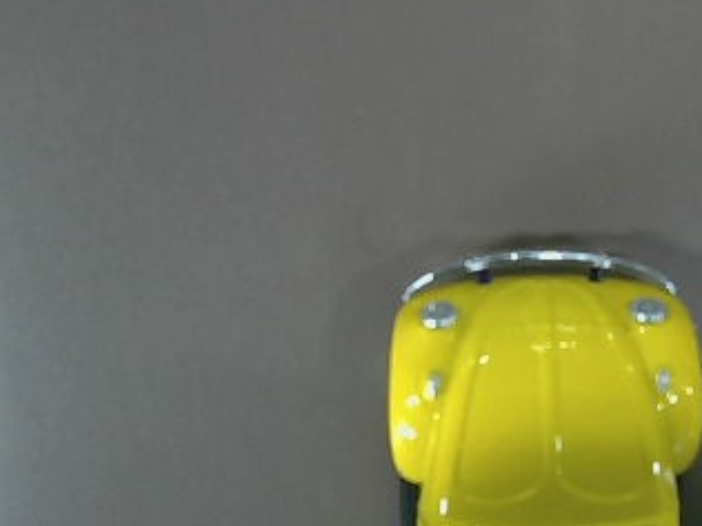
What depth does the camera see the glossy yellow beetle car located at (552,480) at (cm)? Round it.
14 cm

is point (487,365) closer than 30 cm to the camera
yes

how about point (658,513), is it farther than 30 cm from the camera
no

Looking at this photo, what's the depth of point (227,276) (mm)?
173 mm

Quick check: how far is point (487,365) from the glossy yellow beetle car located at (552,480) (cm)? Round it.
2 cm

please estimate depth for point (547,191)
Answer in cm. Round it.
17 cm

